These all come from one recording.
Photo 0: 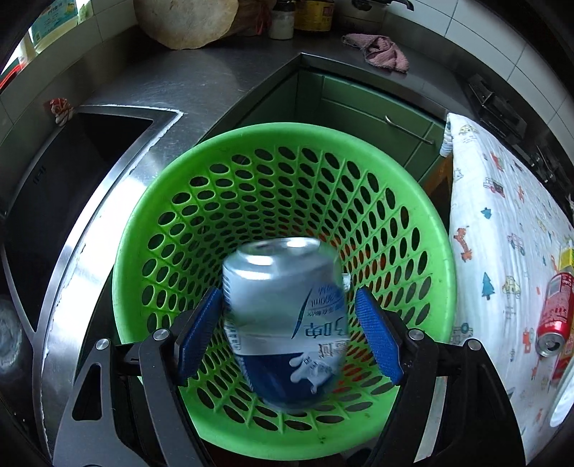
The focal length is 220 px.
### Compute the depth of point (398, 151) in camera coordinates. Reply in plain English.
The distance between the lens and point (398, 151) is 19 in.

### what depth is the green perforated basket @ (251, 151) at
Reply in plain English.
The camera sees the green perforated basket @ (251, 151) at a depth of 8 in.

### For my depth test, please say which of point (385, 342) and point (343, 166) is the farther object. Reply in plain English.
Between point (343, 166) and point (385, 342), the one that lies farther from the camera is point (343, 166).

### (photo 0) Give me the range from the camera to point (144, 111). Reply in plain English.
The picture puts point (144, 111) at a depth of 9 in.

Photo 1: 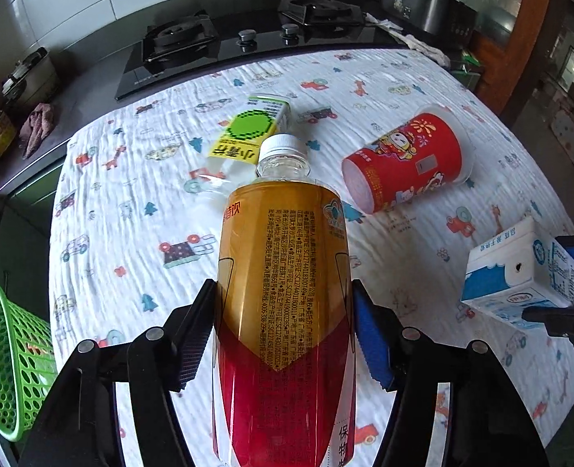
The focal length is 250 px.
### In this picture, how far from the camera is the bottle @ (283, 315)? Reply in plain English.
The camera sees the bottle @ (283, 315) at a depth of 4 in.

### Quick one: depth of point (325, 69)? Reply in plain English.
The range from the camera to point (325, 69) is 14 in.

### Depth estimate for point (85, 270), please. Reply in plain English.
The distance between the lens and point (85, 270) is 8 in.

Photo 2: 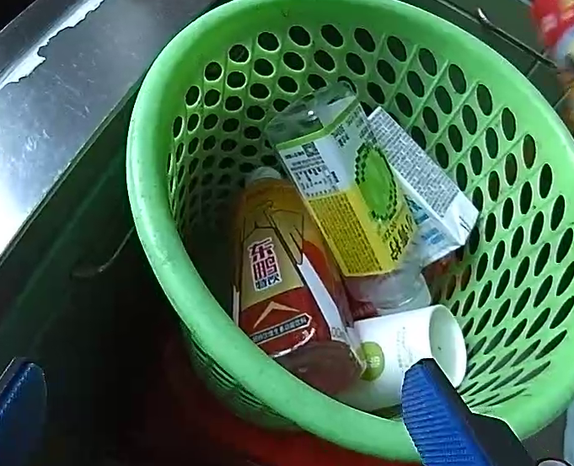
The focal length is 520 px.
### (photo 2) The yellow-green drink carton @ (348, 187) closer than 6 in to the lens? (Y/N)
N

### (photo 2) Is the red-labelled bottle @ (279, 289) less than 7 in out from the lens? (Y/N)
N

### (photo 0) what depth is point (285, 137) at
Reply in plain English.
Point (285, 137) sits 8 in from the camera.

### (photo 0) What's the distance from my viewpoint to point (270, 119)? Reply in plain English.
The estimated depth of point (270, 119) from the camera is 15 in.

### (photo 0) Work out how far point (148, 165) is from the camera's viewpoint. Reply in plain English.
Point (148, 165) lies at roughly 8 in from the camera.

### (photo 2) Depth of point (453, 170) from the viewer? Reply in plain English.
Looking through the camera, point (453, 170) is about 15 in away.

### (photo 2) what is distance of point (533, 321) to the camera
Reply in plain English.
The distance from the camera to point (533, 321) comes out to 11 in.

